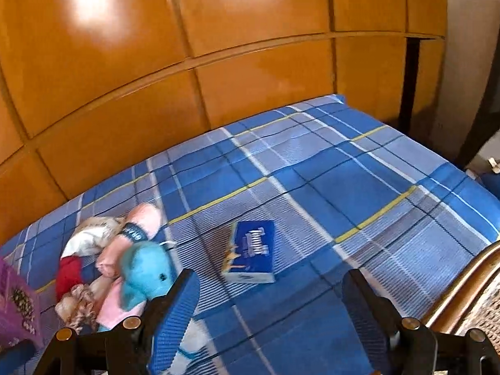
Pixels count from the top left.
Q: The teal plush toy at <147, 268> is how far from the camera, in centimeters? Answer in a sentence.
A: The distance from the camera to the teal plush toy at <147, 268> is 22.3 centimeters.
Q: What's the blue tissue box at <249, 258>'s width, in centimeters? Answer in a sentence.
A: The width of the blue tissue box at <249, 258> is 4.8 centimeters.
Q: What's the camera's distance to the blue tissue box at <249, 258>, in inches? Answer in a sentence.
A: Seen from the camera, the blue tissue box at <249, 258> lies at a depth of 9.9 inches.
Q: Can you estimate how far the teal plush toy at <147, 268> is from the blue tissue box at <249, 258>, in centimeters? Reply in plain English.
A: Straight-line distance, the blue tissue box at <249, 258> to the teal plush toy at <147, 268>: 10.5 centimeters.
